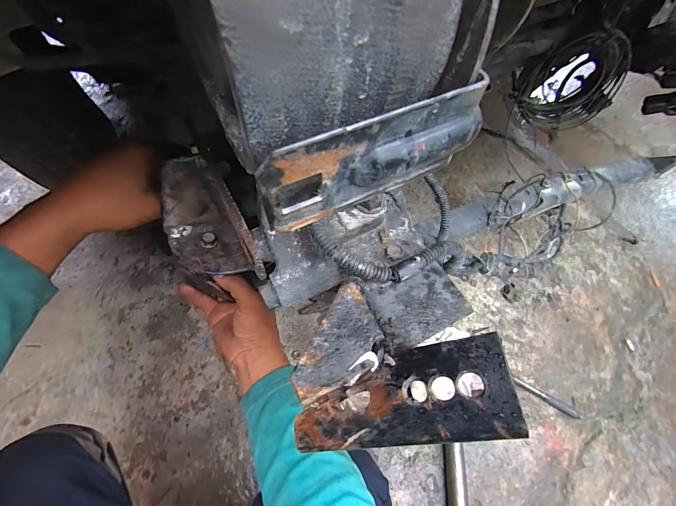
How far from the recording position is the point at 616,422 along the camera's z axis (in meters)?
0.669

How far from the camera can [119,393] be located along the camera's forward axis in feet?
2.196

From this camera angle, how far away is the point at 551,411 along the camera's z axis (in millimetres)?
630

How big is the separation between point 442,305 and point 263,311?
0.217m

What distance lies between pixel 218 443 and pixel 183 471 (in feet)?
0.251

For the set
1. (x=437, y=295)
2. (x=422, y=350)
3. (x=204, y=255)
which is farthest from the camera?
(x=204, y=255)

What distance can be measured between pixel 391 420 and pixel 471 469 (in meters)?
0.545

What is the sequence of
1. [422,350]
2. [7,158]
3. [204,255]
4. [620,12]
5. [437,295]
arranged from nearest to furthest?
[422,350] → [437,295] → [204,255] → [620,12] → [7,158]

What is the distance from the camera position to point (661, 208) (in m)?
0.863

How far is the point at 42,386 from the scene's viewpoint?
0.672 metres

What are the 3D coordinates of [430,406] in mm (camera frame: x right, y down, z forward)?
(51, 85, 177)

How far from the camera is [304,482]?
0.963ft

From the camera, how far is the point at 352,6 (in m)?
0.090

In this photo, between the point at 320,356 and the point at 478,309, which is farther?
the point at 478,309

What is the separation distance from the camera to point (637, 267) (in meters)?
0.801

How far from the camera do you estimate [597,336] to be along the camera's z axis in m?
0.720

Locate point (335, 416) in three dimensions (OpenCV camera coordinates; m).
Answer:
(-0.002, 0.101, 0.198)

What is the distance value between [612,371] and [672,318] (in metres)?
0.239

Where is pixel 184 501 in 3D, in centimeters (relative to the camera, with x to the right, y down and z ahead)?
(-28.6, 46.3, 59.4)

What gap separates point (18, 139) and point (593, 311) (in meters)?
1.290

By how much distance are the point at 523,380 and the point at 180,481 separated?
2.317ft

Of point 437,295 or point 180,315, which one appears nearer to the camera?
point 437,295

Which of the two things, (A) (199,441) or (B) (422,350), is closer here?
(B) (422,350)
